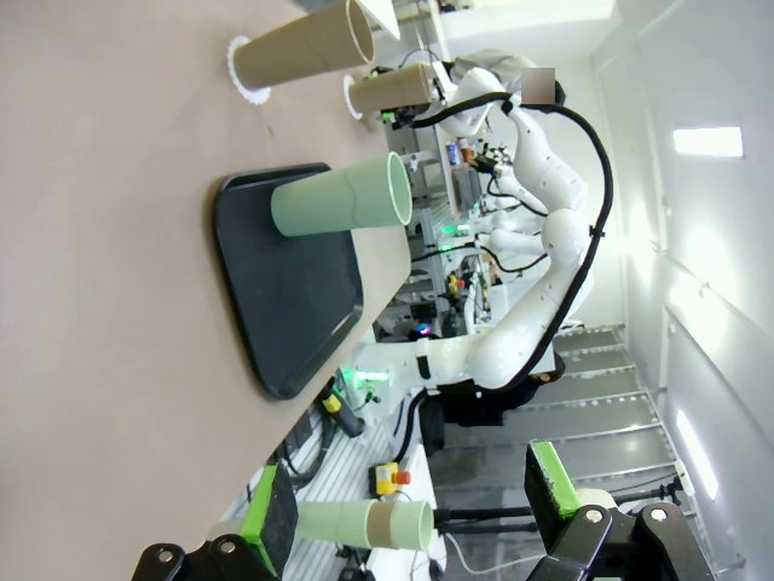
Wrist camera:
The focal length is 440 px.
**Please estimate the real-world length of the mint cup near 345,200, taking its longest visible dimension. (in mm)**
173 millimeters

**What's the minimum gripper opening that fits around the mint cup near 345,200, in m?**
0.071 meters

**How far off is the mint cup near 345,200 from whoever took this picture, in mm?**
486 millimeters

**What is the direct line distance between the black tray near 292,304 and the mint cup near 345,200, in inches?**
6.0 inches

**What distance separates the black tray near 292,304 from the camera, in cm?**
54.9 centimeters

